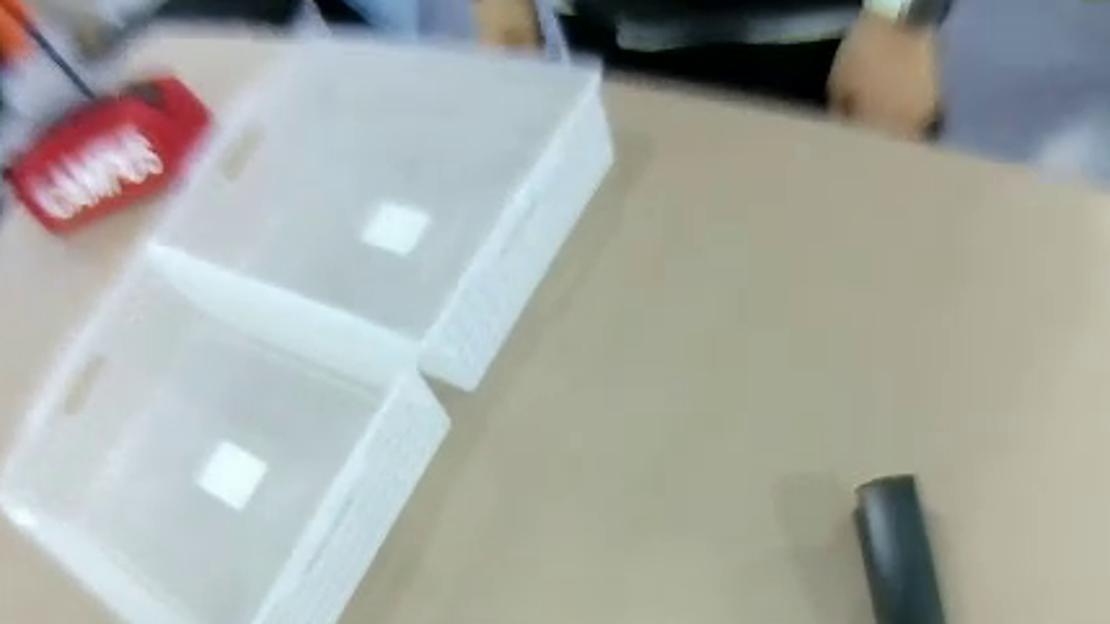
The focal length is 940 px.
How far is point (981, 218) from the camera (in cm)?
51.1
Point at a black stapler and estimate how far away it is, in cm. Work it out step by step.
Pixel: (909, 578)
Edge pixels: (872, 615), (941, 600)
Size in the image = sqrt((941 - 872)^2 + (615 - 600)^2) = 71 px
Real size: about 3.1 cm
Depth = focal length * real size / size in the image = 940 * 3.1 / 71 = 41.0 cm
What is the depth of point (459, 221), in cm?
63.6
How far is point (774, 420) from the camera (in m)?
0.50
